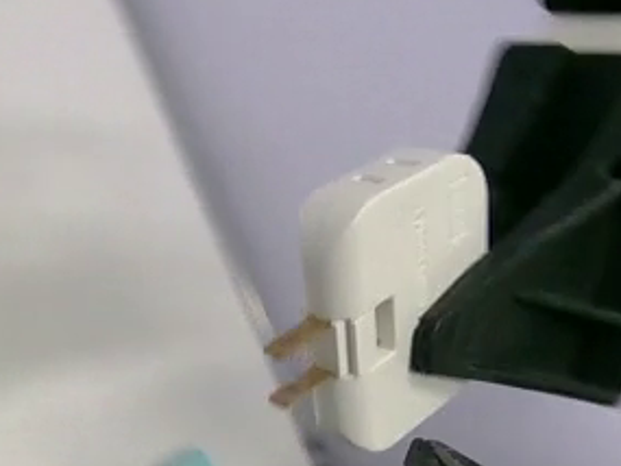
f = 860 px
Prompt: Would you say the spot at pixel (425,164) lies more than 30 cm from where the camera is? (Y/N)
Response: N

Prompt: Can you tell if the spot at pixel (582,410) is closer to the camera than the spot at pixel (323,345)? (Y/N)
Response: N

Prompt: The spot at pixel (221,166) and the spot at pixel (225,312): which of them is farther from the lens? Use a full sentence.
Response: Comparing the spot at pixel (221,166) with the spot at pixel (225,312), the object at greater depth is the spot at pixel (221,166).

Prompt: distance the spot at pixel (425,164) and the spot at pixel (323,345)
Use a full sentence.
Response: Taking depth into account, the spot at pixel (425,164) and the spot at pixel (323,345) are 4.8 cm apart.

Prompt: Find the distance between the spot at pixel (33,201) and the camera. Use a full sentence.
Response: The spot at pixel (33,201) appears at a camera distance of 61.8 cm.

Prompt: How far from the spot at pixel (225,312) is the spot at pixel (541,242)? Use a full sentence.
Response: A straight line from the spot at pixel (541,242) to the spot at pixel (225,312) would be 58.4 cm long.

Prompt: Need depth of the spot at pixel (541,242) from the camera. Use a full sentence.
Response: From where the picture was taken, the spot at pixel (541,242) is about 22.5 cm away.

